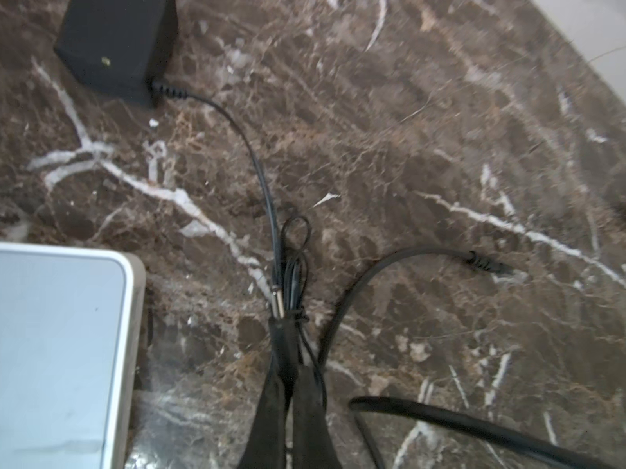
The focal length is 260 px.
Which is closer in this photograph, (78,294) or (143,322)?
(78,294)

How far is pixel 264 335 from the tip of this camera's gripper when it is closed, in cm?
5.0

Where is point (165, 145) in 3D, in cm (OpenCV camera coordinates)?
(-7.7, -4.3, 13.0)

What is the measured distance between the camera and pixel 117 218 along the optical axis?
0.12 metres

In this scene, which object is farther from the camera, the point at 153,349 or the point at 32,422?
the point at 153,349

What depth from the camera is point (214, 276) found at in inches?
5.27

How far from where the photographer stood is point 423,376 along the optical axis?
177 millimetres

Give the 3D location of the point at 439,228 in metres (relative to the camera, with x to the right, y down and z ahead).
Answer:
(0.087, -0.004, 0.192)

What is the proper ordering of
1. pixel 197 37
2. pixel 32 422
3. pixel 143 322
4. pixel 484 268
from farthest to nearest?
1. pixel 484 268
2. pixel 197 37
3. pixel 143 322
4. pixel 32 422

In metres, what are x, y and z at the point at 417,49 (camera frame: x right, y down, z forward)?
(0.076, -0.128, 0.200)

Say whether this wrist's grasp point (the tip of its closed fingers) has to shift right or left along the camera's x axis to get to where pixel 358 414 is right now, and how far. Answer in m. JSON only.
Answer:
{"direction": "right", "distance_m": 0.035}

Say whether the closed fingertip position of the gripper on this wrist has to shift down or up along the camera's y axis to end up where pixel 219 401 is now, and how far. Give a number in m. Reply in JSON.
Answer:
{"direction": "down", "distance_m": 0.029}

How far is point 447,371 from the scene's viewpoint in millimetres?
184

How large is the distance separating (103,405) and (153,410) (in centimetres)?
2.9

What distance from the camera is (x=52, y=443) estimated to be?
8.8cm

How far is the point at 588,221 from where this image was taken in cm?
25.5

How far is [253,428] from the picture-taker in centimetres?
6.6

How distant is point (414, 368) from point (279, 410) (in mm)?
130

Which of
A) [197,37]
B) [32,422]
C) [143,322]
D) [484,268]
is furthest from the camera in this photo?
[484,268]

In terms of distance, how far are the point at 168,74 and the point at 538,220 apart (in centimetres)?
28.6

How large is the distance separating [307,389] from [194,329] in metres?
0.07

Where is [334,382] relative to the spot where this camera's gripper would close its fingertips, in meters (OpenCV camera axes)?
(0.021, 0.029, 0.059)

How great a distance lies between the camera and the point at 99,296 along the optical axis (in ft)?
0.32

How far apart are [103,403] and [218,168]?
0.356 ft

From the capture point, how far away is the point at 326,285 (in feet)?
0.51

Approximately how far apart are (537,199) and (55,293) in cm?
31.8

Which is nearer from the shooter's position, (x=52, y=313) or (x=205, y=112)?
(x=52, y=313)
